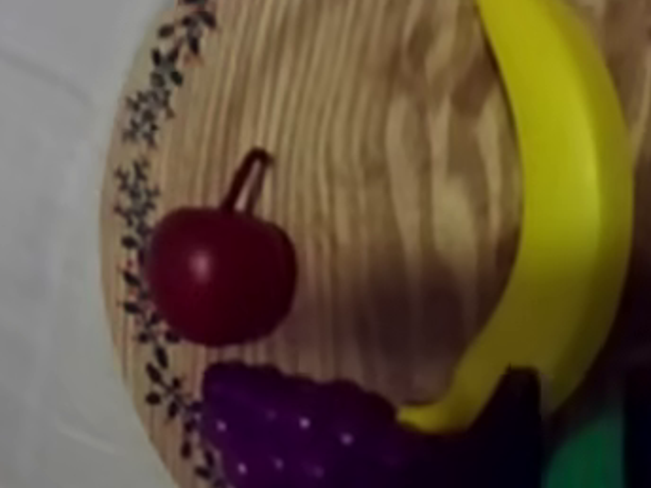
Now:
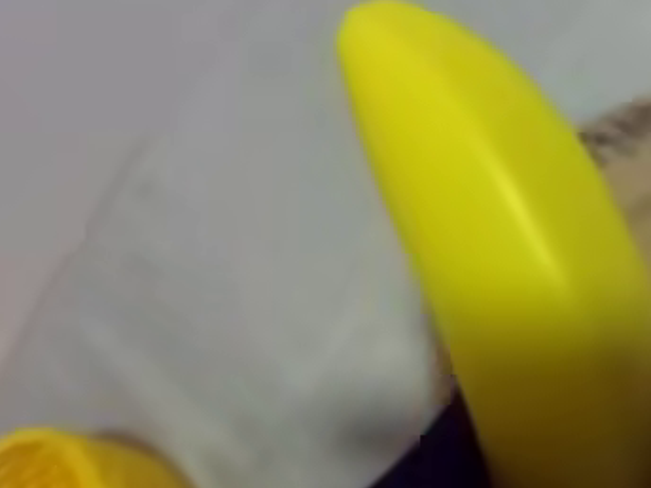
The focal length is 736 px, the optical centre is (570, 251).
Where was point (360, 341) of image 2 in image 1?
[55, 321]
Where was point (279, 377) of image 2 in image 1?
[4, 393]
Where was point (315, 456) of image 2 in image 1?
[61, 475]
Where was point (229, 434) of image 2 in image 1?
out of view
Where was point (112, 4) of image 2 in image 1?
out of view
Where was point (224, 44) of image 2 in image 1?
out of view
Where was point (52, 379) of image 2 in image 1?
out of view
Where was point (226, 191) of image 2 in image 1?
out of view
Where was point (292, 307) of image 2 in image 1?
out of view
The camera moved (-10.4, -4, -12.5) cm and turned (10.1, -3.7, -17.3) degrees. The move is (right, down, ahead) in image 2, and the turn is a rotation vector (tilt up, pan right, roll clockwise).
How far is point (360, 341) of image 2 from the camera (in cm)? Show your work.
Match in image 1: (55, 321)
Lens distortion: too large to triangulate
Estimated depth ≈ 41.0 cm
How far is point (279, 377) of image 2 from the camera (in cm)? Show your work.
Match in image 1: (4, 393)
Lens distortion: too large to triangulate
Estimated depth ≈ 41.2 cm
